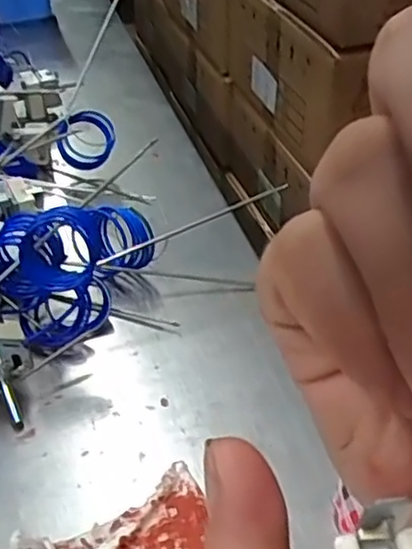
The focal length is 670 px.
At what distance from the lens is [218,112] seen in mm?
1312

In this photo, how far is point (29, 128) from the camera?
21.03 inches

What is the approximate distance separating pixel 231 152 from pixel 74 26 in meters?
0.577

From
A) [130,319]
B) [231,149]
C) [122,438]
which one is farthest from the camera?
[231,149]

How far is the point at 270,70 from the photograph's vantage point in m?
1.060

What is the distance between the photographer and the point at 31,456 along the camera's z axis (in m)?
0.342

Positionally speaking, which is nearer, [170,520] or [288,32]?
[170,520]

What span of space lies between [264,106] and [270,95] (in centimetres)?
3.5

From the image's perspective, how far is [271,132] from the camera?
113.2cm

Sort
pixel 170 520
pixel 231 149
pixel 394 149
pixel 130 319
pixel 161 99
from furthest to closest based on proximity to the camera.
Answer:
pixel 231 149, pixel 161 99, pixel 130 319, pixel 170 520, pixel 394 149

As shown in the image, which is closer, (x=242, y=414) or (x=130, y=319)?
(x=242, y=414)

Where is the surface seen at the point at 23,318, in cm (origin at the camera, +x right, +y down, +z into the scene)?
(-11.0, 2.6, 40.1)

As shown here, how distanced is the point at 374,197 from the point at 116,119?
544mm

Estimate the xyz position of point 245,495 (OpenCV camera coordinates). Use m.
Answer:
(0.006, 0.034, 0.101)

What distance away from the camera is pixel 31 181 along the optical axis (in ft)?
1.651

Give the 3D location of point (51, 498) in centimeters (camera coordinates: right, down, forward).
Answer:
(-7.6, 11.0, 32.2)

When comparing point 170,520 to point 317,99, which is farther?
point 317,99

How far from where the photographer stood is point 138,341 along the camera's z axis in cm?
40.9

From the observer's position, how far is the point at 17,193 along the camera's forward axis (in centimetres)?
48.0

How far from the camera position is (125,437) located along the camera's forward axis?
13.93 inches

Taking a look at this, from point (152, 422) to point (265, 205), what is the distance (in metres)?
0.833

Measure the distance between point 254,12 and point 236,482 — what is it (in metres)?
1.080

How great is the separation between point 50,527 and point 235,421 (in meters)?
0.113
